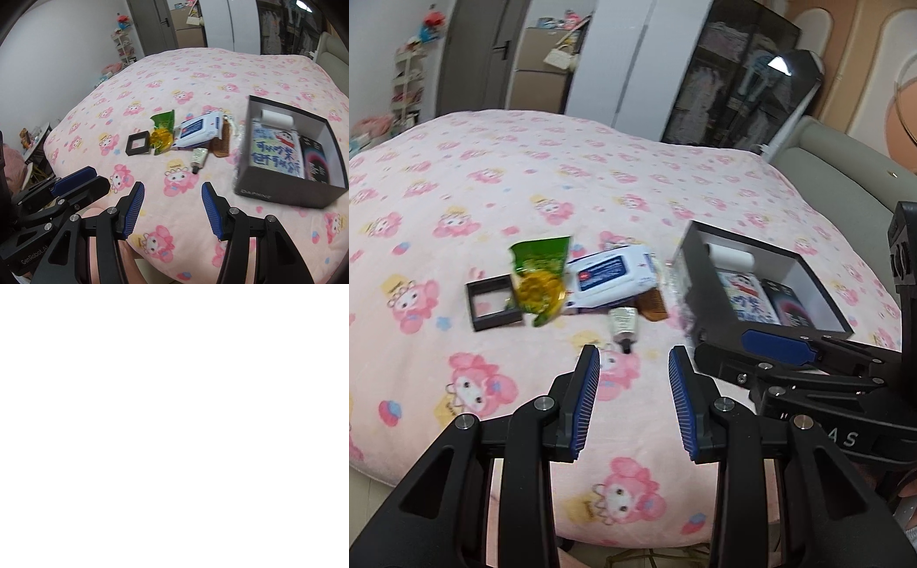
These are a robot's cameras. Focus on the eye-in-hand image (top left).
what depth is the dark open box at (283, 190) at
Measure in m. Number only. 0.177
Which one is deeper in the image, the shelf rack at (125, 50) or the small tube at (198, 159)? shelf rack
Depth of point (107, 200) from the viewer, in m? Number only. 0.307
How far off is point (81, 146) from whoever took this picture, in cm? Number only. 43.9
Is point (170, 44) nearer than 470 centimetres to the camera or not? yes
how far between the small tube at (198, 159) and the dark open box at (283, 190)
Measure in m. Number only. 0.207
